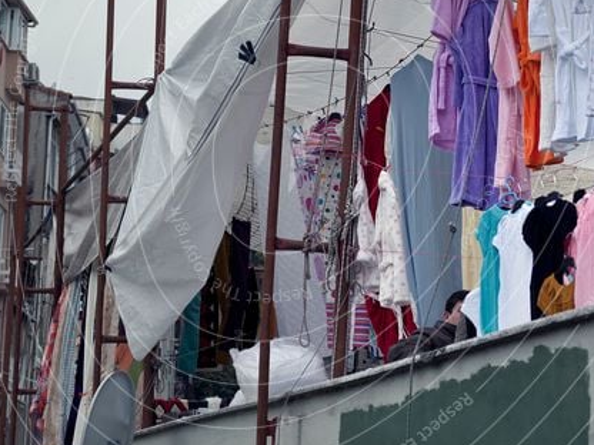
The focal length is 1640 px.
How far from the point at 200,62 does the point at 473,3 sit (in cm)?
254

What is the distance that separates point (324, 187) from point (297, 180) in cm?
86

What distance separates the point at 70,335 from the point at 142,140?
14.1ft

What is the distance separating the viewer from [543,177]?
1297 cm

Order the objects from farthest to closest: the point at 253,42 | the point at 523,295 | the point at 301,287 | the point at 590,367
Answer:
the point at 301,287 → the point at 253,42 → the point at 523,295 → the point at 590,367

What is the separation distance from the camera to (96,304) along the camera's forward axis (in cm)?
1474

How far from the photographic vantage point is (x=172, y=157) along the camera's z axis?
37.6 ft

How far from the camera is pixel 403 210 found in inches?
399

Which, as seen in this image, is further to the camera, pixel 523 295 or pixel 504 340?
pixel 523 295

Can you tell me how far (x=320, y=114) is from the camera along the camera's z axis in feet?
46.7

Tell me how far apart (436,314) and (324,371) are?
868 mm

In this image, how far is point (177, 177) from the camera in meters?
11.2

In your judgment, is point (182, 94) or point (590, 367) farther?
point (182, 94)

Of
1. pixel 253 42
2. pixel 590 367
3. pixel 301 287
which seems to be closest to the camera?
pixel 590 367

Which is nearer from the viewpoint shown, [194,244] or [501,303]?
[501,303]

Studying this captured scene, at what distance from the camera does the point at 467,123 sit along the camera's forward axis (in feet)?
30.8

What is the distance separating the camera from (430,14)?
38.2ft

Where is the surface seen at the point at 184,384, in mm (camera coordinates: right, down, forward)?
(-969, 1401, 14236)

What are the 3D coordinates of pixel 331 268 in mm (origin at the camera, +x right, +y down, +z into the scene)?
(218, 289, 10257)

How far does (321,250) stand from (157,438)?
7.16 feet

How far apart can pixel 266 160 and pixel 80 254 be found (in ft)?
9.31

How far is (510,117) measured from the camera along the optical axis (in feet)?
29.8

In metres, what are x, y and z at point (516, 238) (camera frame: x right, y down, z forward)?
(1.17, 0.09, 8.76)
